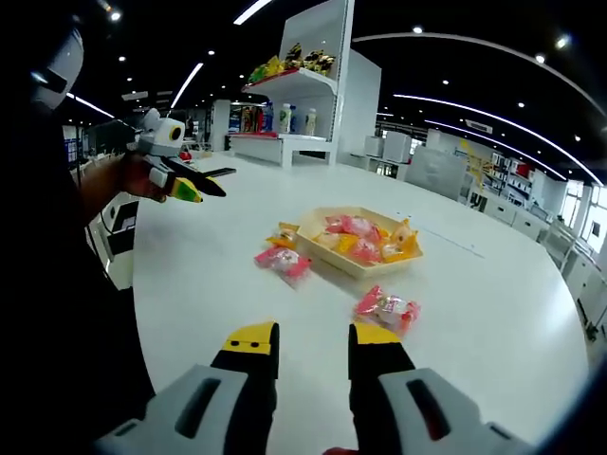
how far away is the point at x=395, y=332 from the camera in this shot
180 millimetres
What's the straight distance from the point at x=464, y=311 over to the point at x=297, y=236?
270 millimetres
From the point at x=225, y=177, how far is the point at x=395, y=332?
726 millimetres
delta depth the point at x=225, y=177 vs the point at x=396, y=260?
413 millimetres
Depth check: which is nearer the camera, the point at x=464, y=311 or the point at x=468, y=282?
the point at x=464, y=311
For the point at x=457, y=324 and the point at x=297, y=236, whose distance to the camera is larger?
the point at x=297, y=236
